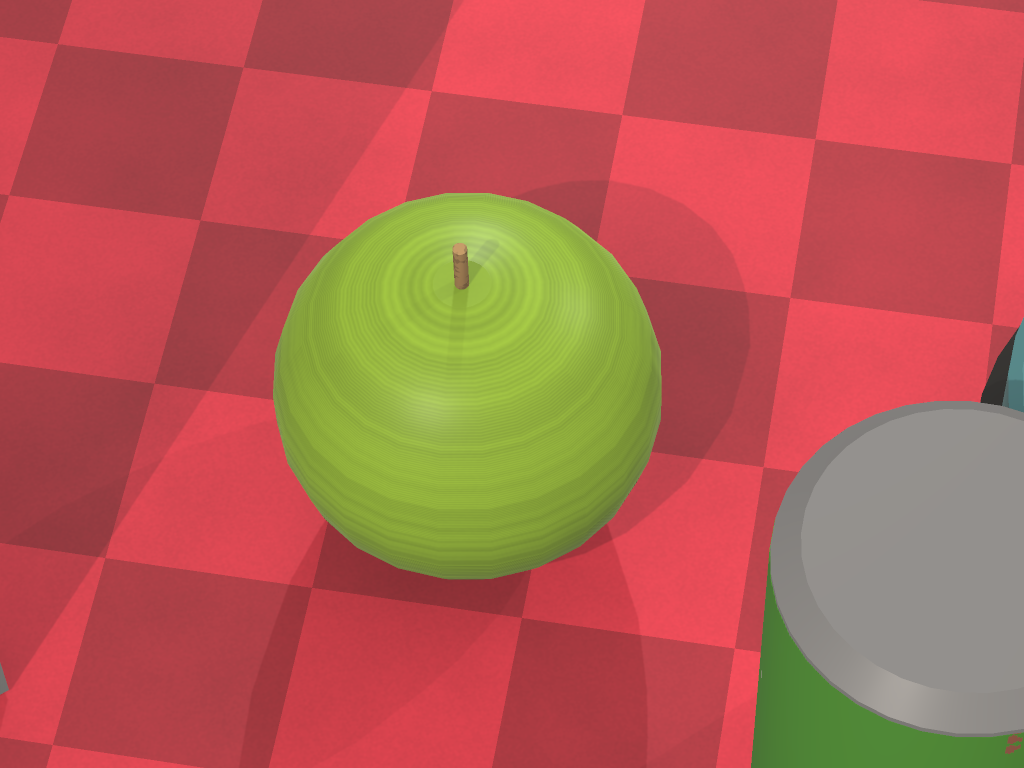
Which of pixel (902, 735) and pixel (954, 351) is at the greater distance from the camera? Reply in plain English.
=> Pixel (954, 351).
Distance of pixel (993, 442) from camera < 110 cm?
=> yep
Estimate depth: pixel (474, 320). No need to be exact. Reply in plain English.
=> Close to 56 cm.
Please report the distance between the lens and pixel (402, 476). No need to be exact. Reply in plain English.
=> Somewhere near 56 cm.
